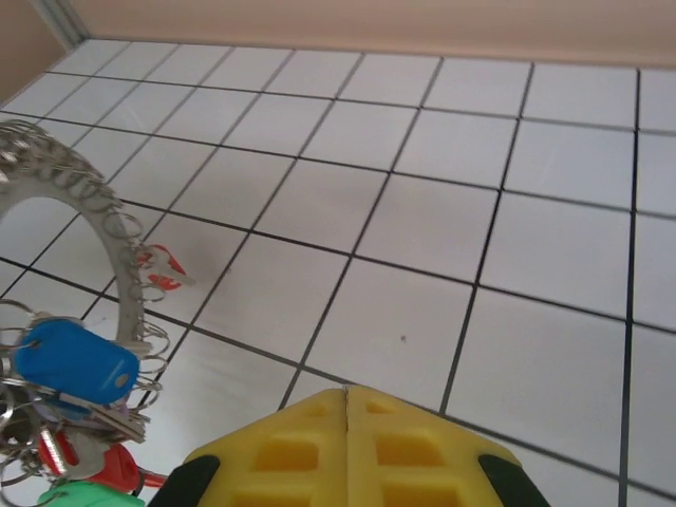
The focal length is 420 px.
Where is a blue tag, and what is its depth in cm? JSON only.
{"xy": [69, 359], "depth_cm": 14.9}
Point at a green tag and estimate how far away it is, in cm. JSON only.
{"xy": [76, 490], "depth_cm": 15.0}
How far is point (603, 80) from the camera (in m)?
0.418
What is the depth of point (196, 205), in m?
0.411
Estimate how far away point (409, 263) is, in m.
0.330
